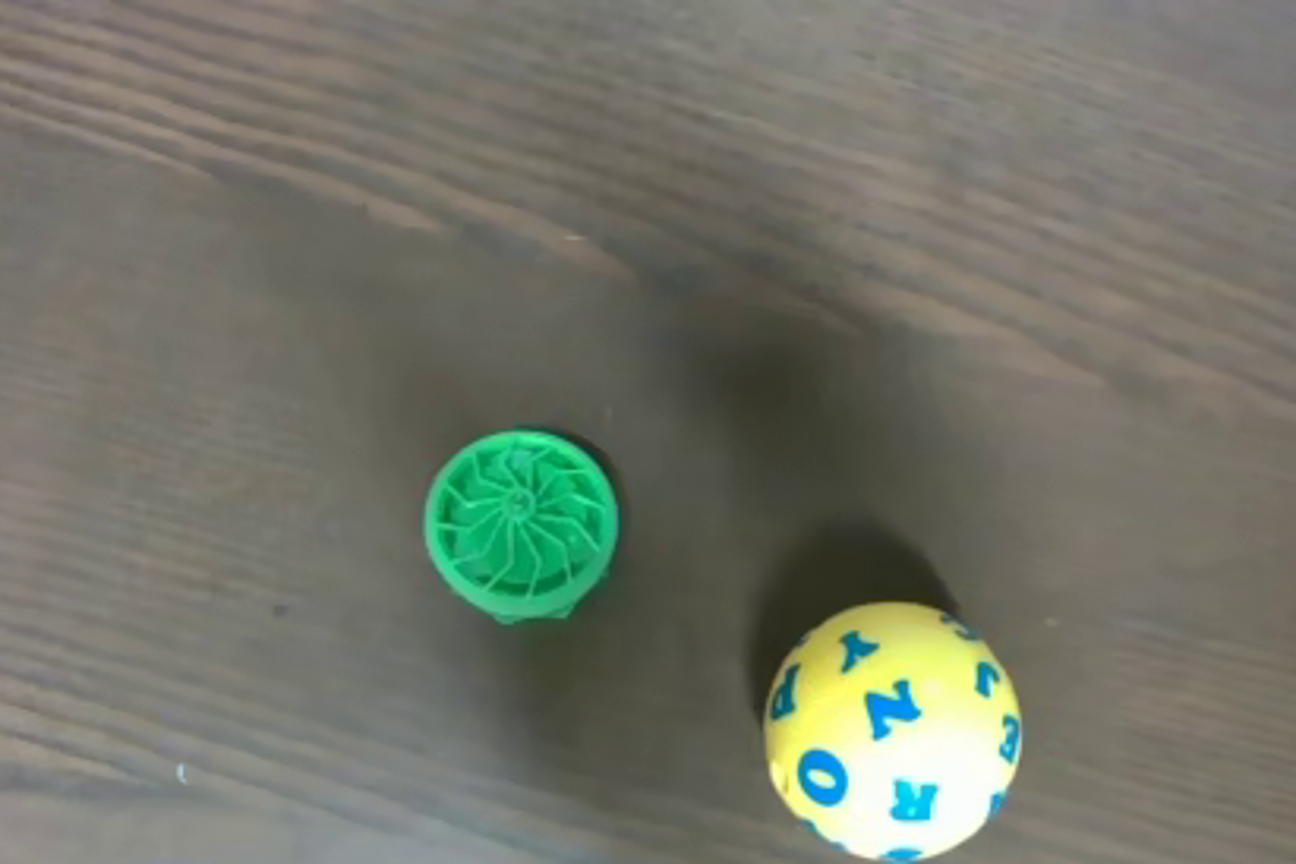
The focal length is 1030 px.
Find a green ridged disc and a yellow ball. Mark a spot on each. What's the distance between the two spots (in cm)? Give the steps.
Green ridged disc: pixel (521, 525), depth: about 27.6 cm
Yellow ball: pixel (897, 733), depth: about 23.8 cm
Offset in the image plane: about 10.7 cm
Depth offset = 27.6 - 23.8 = 3.8 cm
Straight-line distance = sqrt(offset in the image plane^2 + depth offset^2) = sqrt(10.7^2 + 3.8^2) = 11.4 cm
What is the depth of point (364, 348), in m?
0.31
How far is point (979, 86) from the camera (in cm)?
36.5
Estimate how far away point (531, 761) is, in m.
0.29
